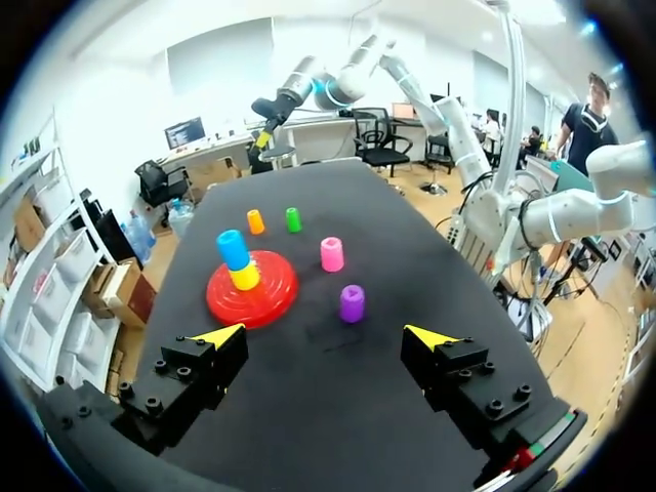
The range from the camera to the spot at pixel 253,364 is 0.268 m.
The estimated depth of the spot at pixel 268,128 from the camera is 0.497 m.
In this image, the depth of the spot at pixel 258,105 is roughly 0.459 m.
In this photo, of the spot at pixel 414,332 and the spot at pixel 482,293, the one closer to the camera is the spot at pixel 414,332.
Looking at the spot at pixel 213,90 and the spot at pixel 463,224, the one further back is the spot at pixel 213,90.
